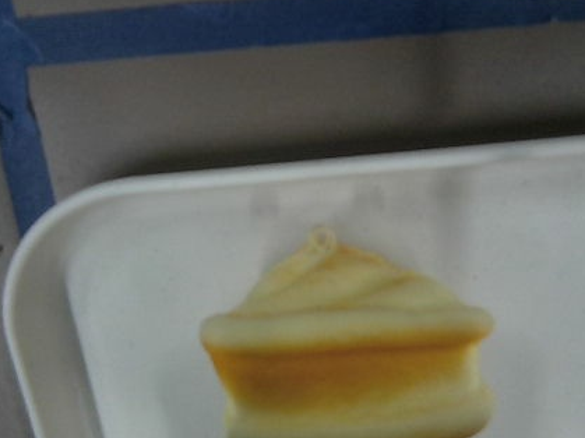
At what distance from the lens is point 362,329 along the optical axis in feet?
0.41

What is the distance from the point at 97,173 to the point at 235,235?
3.4 cm

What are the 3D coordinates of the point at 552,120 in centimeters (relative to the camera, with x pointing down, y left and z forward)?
(-2.1, -5.6, 14.1)

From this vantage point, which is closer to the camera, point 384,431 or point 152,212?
point 384,431

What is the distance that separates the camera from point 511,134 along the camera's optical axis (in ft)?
0.47

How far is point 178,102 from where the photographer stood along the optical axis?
14.3 centimetres

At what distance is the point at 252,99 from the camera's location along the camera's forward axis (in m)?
0.14

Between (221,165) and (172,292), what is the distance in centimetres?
3.3

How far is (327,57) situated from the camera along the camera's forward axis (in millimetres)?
139

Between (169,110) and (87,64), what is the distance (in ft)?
0.07

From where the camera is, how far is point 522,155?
135mm

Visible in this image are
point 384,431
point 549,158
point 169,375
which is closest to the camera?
point 384,431

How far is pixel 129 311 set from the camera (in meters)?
0.16

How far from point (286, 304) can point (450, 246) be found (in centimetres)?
4.2

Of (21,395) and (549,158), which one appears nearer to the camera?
(549,158)

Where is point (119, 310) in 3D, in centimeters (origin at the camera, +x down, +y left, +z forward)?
(2.2, 4.2, 15.7)

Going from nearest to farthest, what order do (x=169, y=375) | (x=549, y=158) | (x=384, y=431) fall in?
(x=384, y=431) → (x=549, y=158) → (x=169, y=375)

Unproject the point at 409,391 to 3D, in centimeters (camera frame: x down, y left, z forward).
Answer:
(3.3, -2.3, 12.3)

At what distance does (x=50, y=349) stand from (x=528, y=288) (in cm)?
11.4

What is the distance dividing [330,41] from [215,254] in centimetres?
5.4

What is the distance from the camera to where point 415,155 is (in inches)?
5.41

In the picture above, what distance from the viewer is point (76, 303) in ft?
0.51

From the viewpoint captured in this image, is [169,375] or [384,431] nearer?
[384,431]
